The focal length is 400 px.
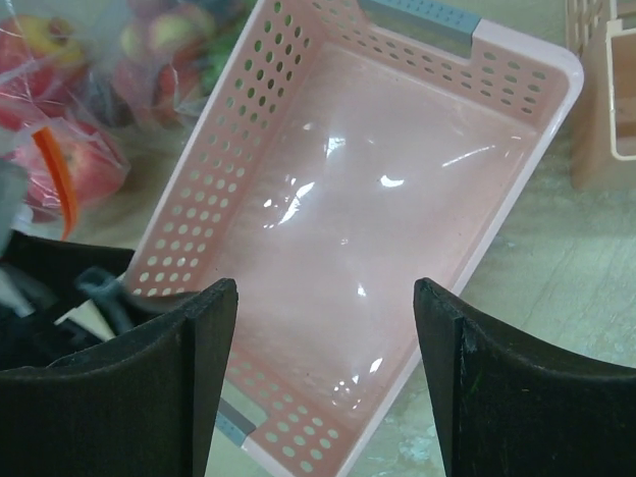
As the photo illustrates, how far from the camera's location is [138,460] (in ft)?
0.248

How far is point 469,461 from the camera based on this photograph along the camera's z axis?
93 millimetres

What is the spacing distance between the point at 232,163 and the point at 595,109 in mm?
250

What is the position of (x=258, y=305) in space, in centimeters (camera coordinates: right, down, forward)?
(-5.2, 5.9, 35.4)

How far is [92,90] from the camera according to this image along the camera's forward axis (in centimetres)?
36.7

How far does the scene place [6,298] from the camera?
0.658 feet

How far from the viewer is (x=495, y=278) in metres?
0.283

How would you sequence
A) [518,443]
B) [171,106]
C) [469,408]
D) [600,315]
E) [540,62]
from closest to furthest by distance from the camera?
[518,443] < [469,408] < [540,62] < [600,315] < [171,106]

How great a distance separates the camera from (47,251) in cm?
26.0

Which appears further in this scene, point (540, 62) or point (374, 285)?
point (374, 285)

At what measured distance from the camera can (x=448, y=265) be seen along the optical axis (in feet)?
0.971

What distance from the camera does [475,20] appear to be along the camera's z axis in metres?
0.220

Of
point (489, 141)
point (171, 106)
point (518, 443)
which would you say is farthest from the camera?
point (171, 106)

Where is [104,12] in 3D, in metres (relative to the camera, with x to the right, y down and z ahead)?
(-0.238, -0.252, 0.451)

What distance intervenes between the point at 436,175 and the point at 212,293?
225 mm

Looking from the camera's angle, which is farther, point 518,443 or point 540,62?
point 540,62

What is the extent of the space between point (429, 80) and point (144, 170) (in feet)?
0.949

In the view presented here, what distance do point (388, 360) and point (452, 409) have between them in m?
0.209

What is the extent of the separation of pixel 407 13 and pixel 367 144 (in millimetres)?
107

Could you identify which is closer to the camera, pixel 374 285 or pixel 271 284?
pixel 374 285

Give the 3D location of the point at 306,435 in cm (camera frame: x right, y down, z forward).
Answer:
(-0.8, 14.1, 28.2)

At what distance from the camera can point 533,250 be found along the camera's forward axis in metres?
0.275

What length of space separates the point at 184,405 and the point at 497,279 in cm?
24.7
